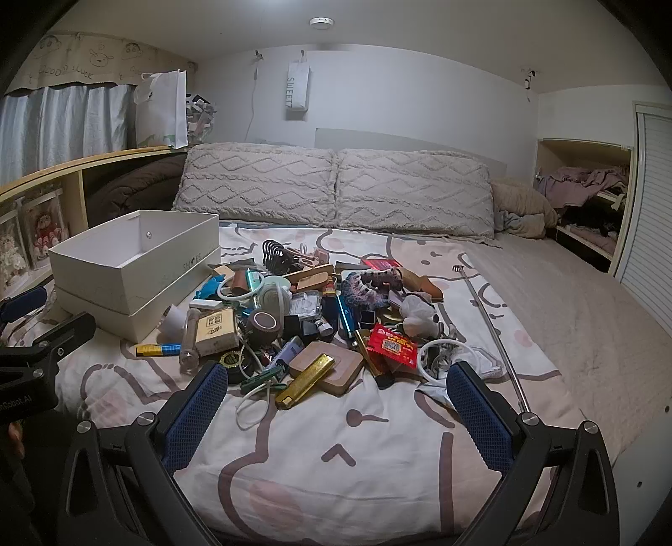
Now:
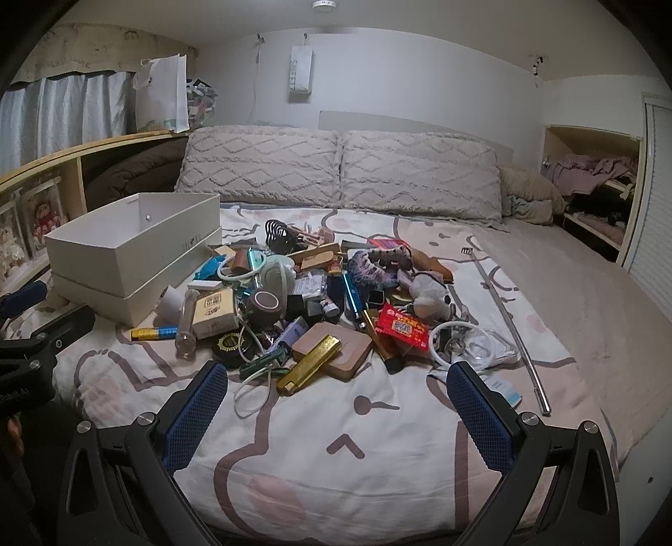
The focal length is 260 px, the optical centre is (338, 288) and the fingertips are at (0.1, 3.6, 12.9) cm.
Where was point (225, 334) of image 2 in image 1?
[226, 352]
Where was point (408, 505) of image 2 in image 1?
[397, 508]
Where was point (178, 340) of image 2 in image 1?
[182, 357]
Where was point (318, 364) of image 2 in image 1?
[313, 381]
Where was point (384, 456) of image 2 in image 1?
[374, 464]
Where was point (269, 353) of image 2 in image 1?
[268, 370]
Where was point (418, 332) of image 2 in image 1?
[407, 350]
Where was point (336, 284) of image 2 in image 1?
[330, 305]
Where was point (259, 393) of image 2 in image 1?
[259, 407]
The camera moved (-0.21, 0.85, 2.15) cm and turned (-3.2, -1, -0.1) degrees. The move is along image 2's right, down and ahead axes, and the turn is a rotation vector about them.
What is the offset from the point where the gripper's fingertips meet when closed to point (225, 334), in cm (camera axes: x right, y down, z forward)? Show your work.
Match in image 1: (226, 352)
Lens distortion: small
Corrected for the turn = (226, 352) rotated by (3.2, 1, 0.1) degrees = (233, 336)
Disparity in x = 233 - 225 = 8 px, too small to triangulate
Depth by eye ≈ 27.7 cm
Right of the camera ≈ -13.0 cm
Down from the camera ≈ 5.2 cm
Offset = (right, down, depth) - fingertips = (-13.0, 5.2, 27.7) - (0.1, 3.6, 12.9) = (-13.1, 1.6, 14.8) cm
Between the fingers? no
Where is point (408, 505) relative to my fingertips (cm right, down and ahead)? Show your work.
Match in image 1: (397, 508)
Lens distortion: too large to triangulate
Depth by eye ≈ 13.6 cm
Right of the camera ≈ 5.1 cm
Down from the camera ≈ 16.0 cm
Offset = (right, down, depth) - fingertips = (5.1, 16.0, 13.6) - (0.1, 3.6, 12.9) = (5.0, 12.4, 0.7) cm
Between the fingers? no
